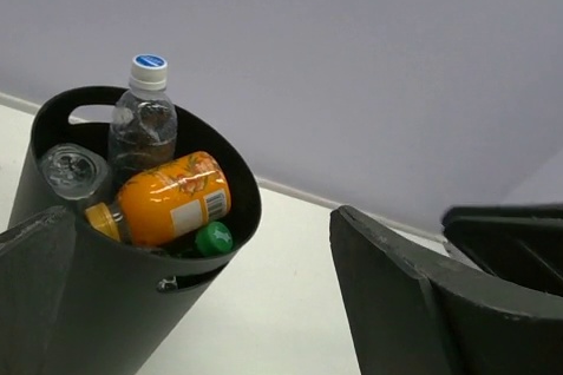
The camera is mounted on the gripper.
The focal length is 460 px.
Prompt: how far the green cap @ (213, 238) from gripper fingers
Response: Roughly 23.7 cm

